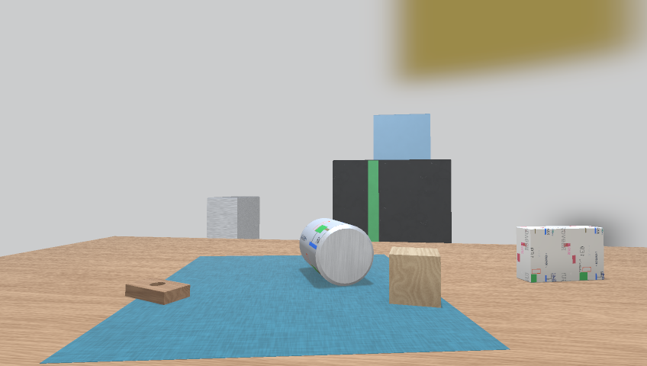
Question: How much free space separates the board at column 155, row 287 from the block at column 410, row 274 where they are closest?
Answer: 21.3 centimeters

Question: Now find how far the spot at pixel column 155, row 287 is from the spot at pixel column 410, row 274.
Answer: 26.5 centimeters

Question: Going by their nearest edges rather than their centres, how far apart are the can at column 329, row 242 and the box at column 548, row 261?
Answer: 19.7 centimeters

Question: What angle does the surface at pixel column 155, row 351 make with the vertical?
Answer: 90 deg

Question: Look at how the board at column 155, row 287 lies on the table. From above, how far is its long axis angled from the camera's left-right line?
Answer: 28 deg

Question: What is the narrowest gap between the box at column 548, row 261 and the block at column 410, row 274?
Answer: 14.0 centimeters

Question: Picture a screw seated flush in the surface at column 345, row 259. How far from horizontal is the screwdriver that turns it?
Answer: 0 deg

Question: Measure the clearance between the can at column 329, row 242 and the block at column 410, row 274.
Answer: 3.0 centimeters

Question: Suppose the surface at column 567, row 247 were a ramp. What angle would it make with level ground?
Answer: 90 deg

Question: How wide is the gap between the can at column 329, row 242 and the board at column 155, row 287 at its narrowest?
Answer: 14.1 centimeters

